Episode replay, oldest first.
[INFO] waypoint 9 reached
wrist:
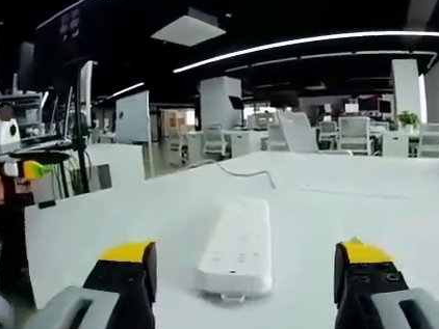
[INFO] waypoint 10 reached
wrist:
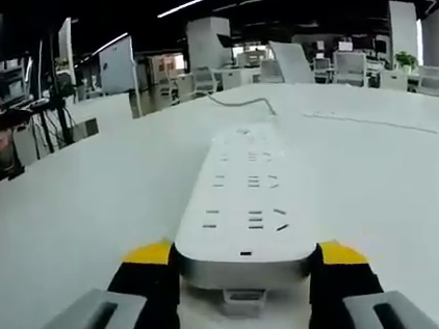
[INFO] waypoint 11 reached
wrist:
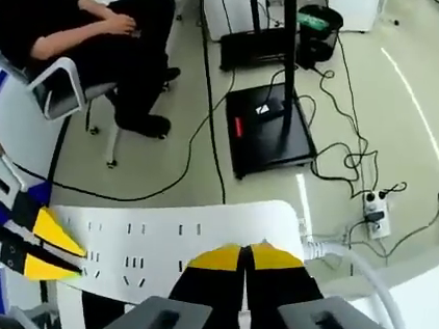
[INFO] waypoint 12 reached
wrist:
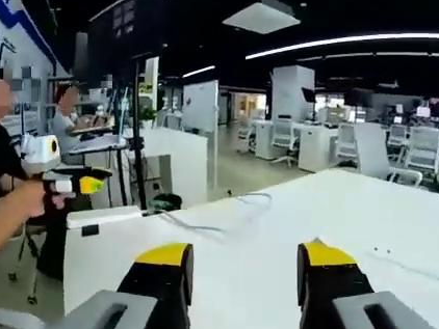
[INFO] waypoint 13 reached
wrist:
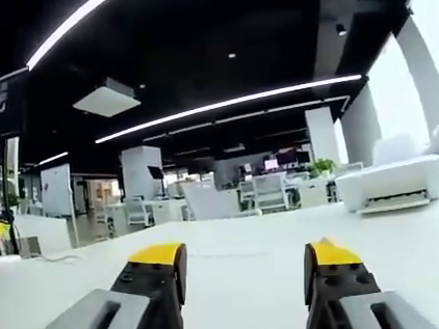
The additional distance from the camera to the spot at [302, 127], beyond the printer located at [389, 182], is 4.8 meters.
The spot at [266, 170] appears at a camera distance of 5.4 meters.
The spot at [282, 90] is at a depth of 4.0 meters.
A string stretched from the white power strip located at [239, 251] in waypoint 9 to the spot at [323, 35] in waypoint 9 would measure 4.3 meters.
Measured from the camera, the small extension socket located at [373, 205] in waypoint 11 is 0.7 meters away.
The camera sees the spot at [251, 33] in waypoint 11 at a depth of 1.3 meters.
